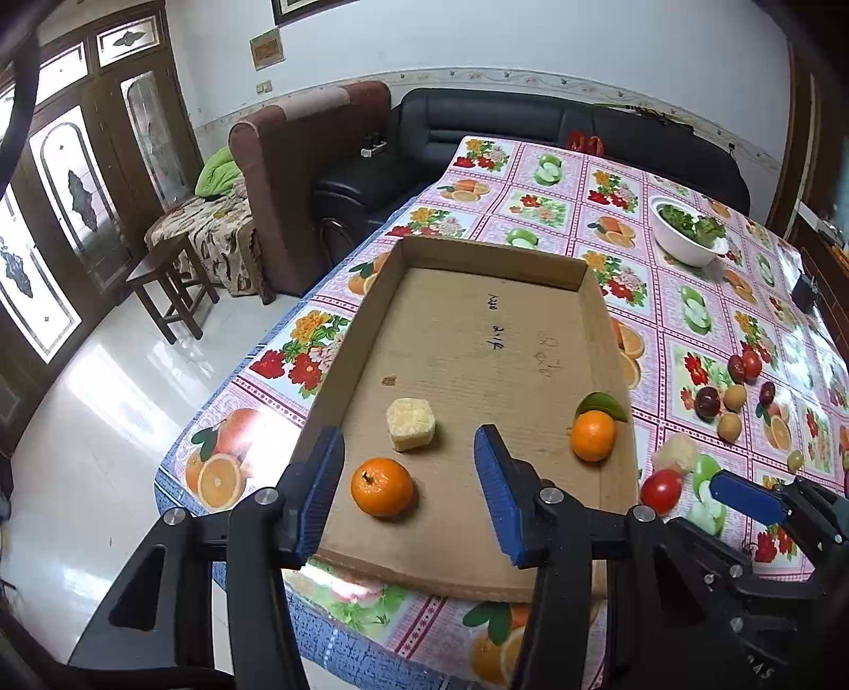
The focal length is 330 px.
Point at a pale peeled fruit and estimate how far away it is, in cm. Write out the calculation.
Position in the image: (411, 420)
Edges: (404, 398), (418, 446)
Apparent span = √((418 - 404)² + (446 - 398)²) = 50 px
Physical span ≈ 3.3 cm
Depth = focal length · physical span / apparent span = 330 · 3.3 / 50 = 21.8 cm
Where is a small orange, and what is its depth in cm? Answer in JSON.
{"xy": [381, 485], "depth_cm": 17.0}
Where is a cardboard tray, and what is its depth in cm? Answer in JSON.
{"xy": [502, 336], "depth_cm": 27.8}
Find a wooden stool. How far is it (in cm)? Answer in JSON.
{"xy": [157, 267], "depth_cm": 117.9}
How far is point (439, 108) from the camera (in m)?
1.28
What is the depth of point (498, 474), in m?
0.09
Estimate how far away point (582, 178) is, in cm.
45.6
